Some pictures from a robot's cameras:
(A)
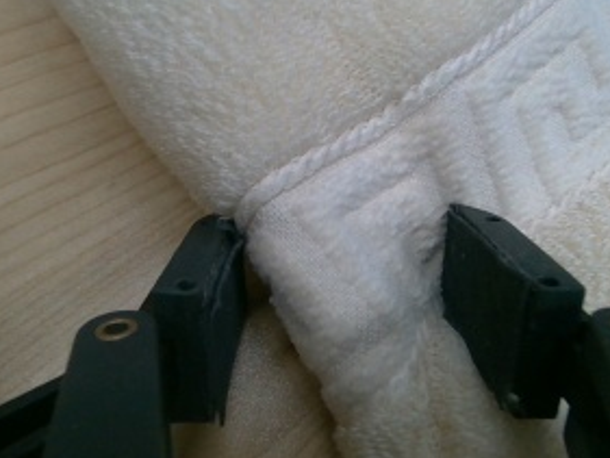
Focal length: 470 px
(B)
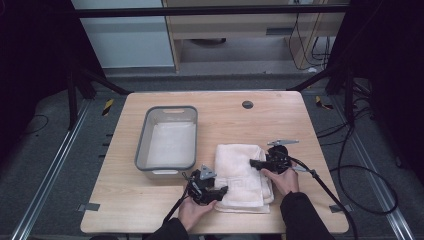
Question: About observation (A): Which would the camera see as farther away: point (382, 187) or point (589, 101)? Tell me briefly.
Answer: Of point (382, 187) and point (589, 101), the camera is farther from point (589, 101).

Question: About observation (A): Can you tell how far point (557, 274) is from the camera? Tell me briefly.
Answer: The distance from the camera to point (557, 274) is 7.2 cm.

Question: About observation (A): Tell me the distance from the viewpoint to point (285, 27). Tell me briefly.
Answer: Seen from the camera, point (285, 27) lies at a depth of 9.9 cm.

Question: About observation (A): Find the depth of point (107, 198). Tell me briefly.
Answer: Measured from the camera, point (107, 198) is 11.4 cm away.

